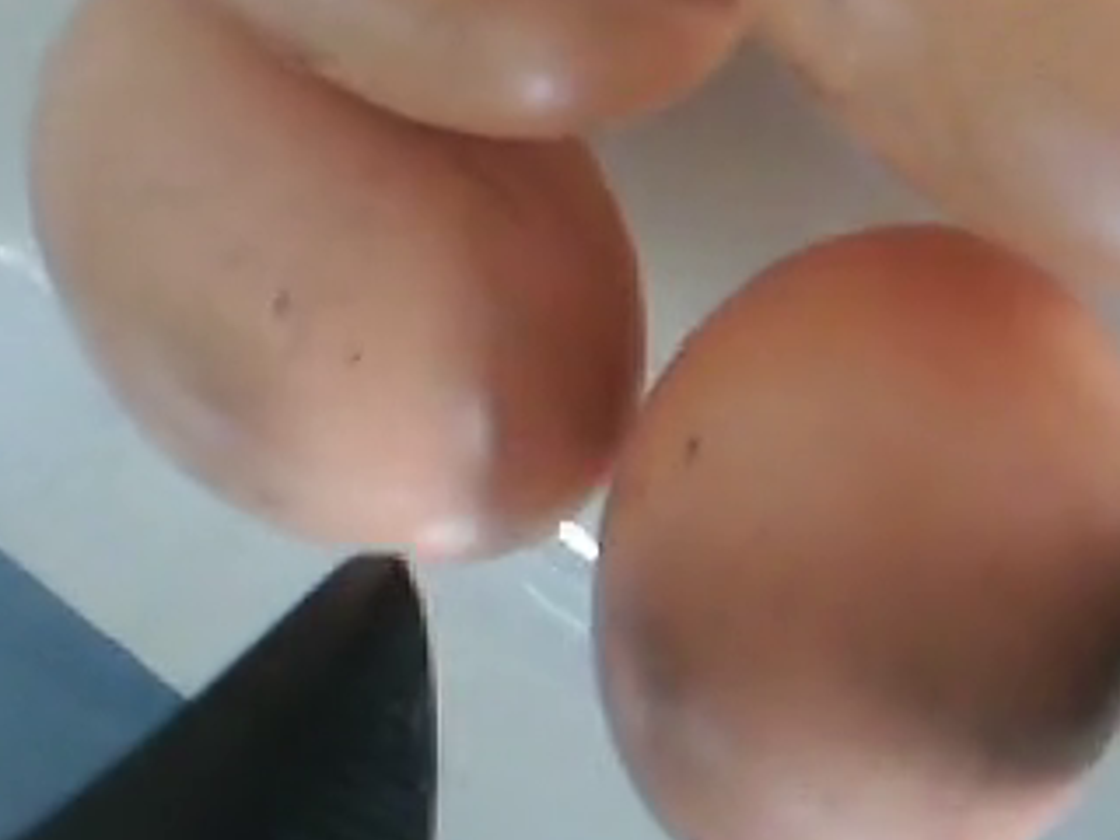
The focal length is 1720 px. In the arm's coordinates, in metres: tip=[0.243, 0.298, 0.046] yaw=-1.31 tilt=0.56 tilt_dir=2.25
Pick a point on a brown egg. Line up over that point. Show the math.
Brown egg: at (890, 502)
Spot straight below the gripper: (794, 677)
Offset right in the image ≈ 0.004 m
Offset up in the image ≈ 0.015 m
Image right, in the arm's axes = (cos(yaw), sin(yaw)) = (cos(-1.31), sin(-1.31)) = (0.258, -0.966)
Image up, in the arm's axes = (-sin(yaw), cos(yaw)) = (0.966, 0.258)
Move = offset right × image right + offset up × image up = 0.004 × (0.258, -0.966) + 0.015 × (0.966, 0.258) = (0.016, 0.000) m
Target = tip + move = (0.243, 0.298) + (0.016, 0.000) = (0.259, 0.298) m
Length of the move = √(0.016² + 0.000²) = 0.016 m
Lined up to begin with (within 0.02 m)? 0.016 < 0.02, so yes
